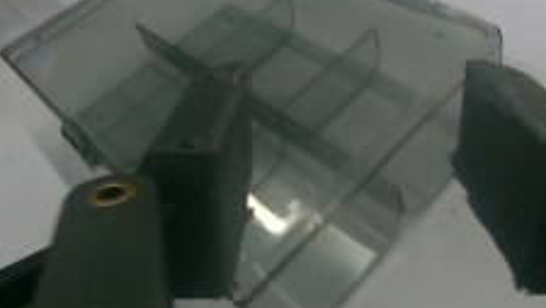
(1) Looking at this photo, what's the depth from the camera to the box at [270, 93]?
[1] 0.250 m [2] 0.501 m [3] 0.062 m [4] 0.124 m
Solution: [1]
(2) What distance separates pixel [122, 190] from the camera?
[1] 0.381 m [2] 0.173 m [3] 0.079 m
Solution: [3]
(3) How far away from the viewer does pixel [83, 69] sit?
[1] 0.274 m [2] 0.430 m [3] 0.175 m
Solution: [1]
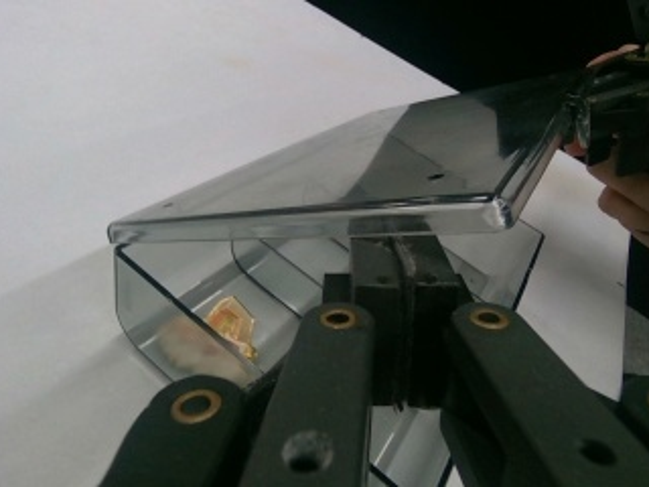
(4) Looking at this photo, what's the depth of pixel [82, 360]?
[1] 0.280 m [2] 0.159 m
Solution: [2]
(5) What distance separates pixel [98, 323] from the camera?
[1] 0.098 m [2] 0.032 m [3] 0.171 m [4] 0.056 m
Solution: [3]
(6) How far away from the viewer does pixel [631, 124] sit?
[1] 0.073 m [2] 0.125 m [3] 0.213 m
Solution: [3]
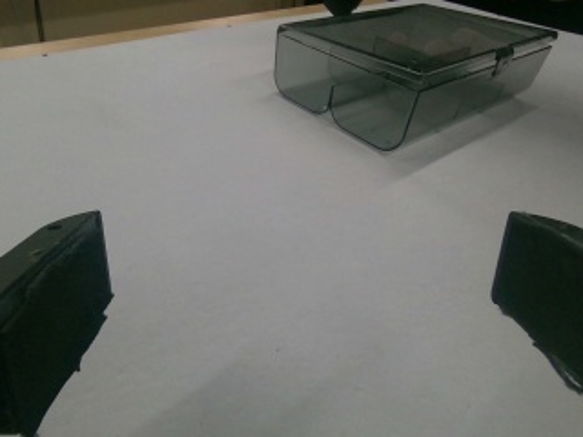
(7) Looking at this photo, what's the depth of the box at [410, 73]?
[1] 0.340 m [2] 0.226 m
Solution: [2]
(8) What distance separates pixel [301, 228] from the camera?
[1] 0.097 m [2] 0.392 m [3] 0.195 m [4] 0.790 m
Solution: [3]
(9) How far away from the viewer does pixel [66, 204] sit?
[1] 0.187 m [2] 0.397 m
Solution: [1]
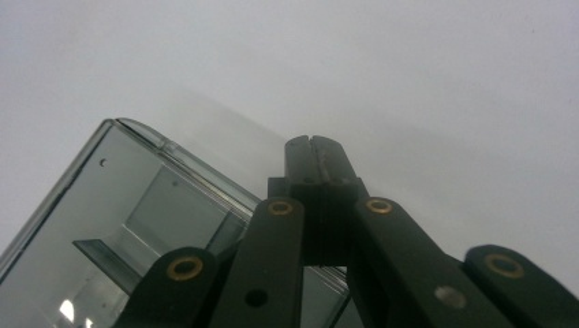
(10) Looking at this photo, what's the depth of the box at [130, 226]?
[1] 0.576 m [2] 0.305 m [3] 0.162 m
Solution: [3]
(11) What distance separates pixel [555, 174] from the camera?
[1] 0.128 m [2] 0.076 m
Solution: [1]
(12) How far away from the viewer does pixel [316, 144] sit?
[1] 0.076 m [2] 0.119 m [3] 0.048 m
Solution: [2]
